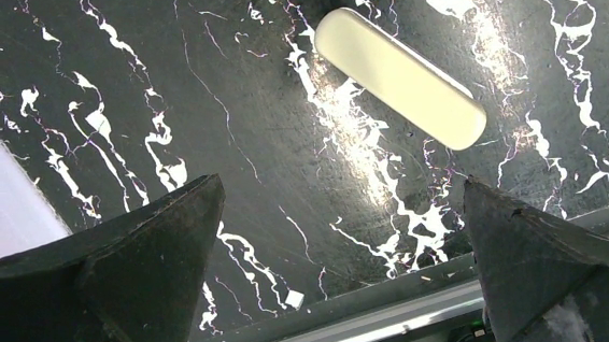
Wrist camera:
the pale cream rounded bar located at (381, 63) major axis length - 10.2 cm
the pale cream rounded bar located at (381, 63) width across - 3.0 cm
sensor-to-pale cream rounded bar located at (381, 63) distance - 22.1 cm
